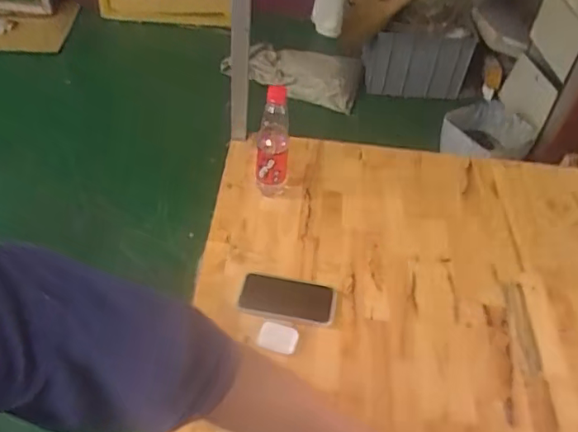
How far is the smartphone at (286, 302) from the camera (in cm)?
85.0
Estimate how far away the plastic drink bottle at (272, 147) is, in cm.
94.1
